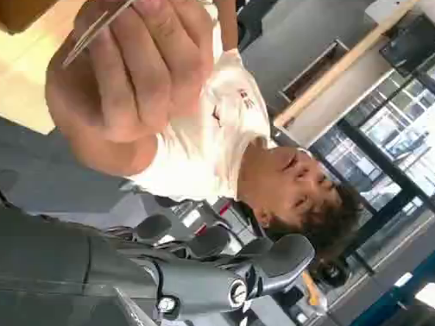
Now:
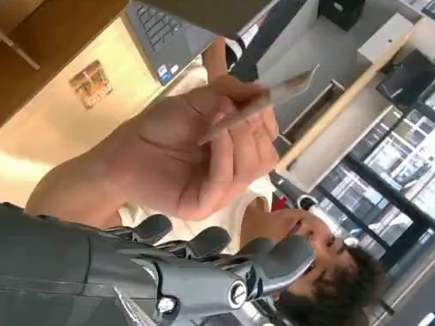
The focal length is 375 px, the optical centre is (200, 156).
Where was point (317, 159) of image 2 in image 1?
[314, 120]
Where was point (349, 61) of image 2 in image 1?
[355, 21]
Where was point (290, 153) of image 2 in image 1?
[288, 110]
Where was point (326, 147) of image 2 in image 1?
[324, 109]
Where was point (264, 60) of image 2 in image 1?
[270, 15]
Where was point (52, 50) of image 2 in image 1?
out of view
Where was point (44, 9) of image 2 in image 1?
out of view
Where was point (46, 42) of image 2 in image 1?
out of view
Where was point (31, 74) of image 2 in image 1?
out of view
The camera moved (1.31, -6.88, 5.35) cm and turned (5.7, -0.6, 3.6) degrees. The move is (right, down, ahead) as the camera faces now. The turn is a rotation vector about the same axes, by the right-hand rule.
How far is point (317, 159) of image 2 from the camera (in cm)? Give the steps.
Same point in image 1: (314, 120)
Lens distortion: small
With the camera's turn undone = (314, 120) rotated by (-5.7, 0.6, -3.6) degrees = (316, 150)
Shift in y = 150 - 159 = -9 px, too small to triangulate
Depth by eye ≈ 246.2 cm
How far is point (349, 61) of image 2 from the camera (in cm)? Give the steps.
Same point in image 1: (355, 21)
Lens distortion: small
With the camera's turn undone = (355, 21) rotated by (-5.7, 0.6, -3.6) degrees = (347, 52)
Shift in y = 52 - 61 = -9 px, too small to triangulate
Depth by eye ≈ 254.1 cm
